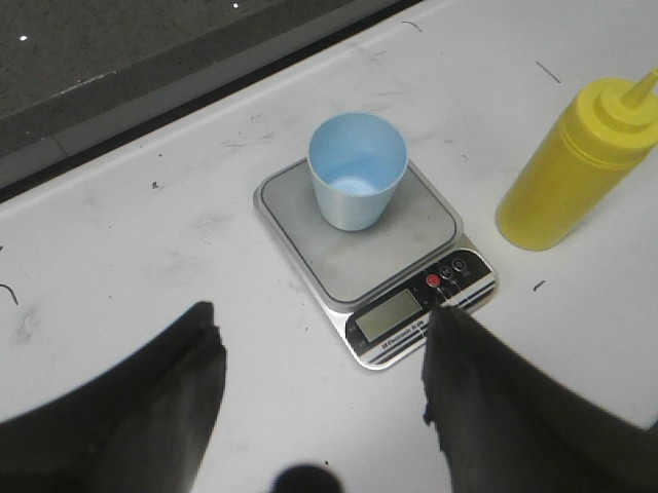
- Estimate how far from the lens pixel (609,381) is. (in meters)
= 0.421
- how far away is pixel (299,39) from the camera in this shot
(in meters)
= 0.550
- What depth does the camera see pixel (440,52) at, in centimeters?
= 58.2
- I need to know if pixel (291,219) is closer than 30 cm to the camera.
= no
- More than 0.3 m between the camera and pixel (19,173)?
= yes
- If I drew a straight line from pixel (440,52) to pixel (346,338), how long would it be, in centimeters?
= 35.5
